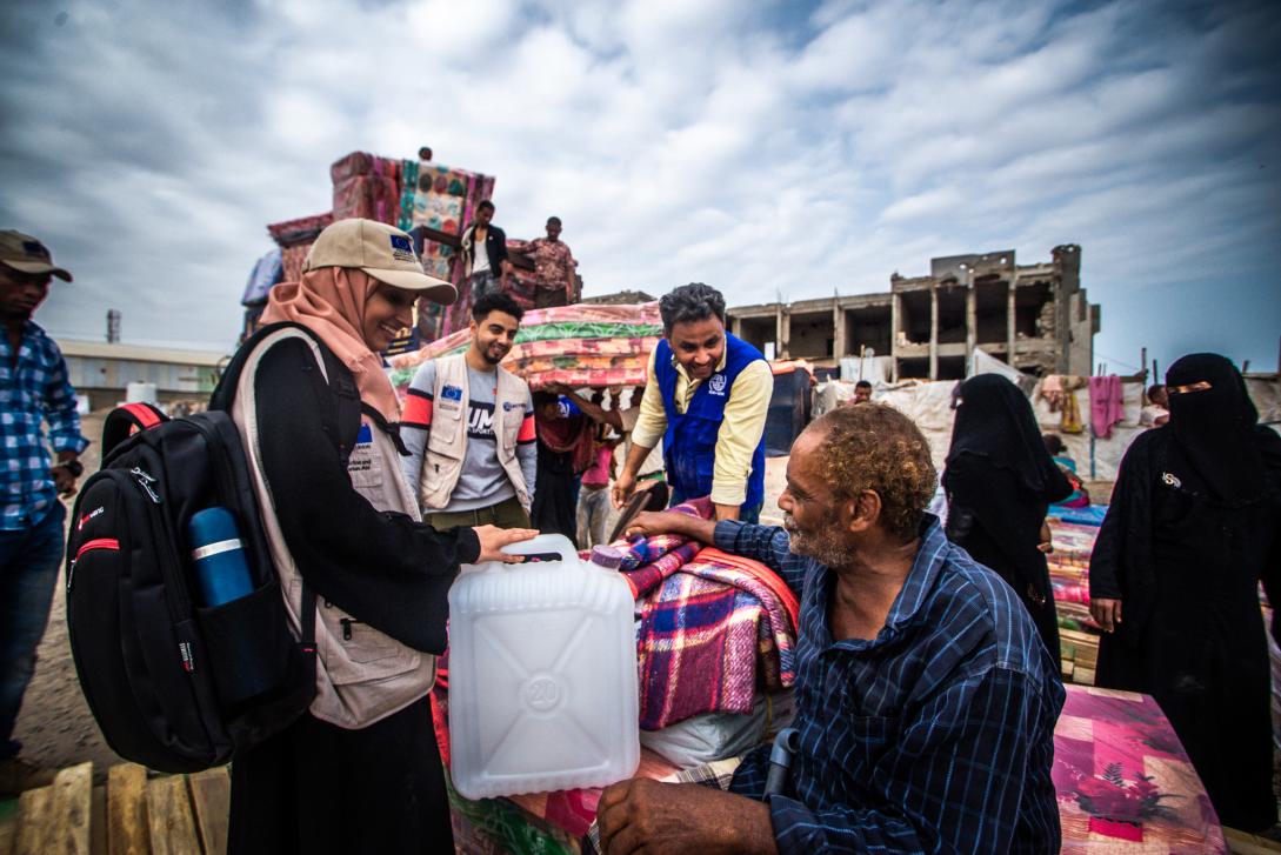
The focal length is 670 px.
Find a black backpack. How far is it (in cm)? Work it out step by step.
Location: (155, 606)
Edge pixels: (162, 414), (193, 770)
Size in pixels = sqrt((193 - 162)**2 + (770 - 414)**2) = 357 px
Actual size ~ 44.0 cm
Depth = focal length * actual size / size in pixels = 670 * 44.0 / 357 = 82.6 cm
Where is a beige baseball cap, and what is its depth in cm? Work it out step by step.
Location: (377, 256)
Edge pixels: (319, 234), (458, 292)
Size in pixels = sqrt((458 - 319)**2 + (292 - 234)**2) = 151 px
Actual size ~ 24.1 cm
Depth = focal length * actual size / size in pixels = 670 * 24.1 / 151 = 106.9 cm
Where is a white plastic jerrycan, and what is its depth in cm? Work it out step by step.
Location: (542, 674)
Edge pixels: (536, 792), (547, 535)
Size in pixels = sqrt((547 - 536)**2 + (792 - 535)**2) = 257 px
Actual size ~ 42.3 cm
Depth = focal length * actual size / size in pixels = 670 * 42.3 / 257 = 110.3 cm
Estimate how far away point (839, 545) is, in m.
0.94
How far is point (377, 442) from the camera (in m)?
1.07
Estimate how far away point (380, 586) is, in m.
0.97
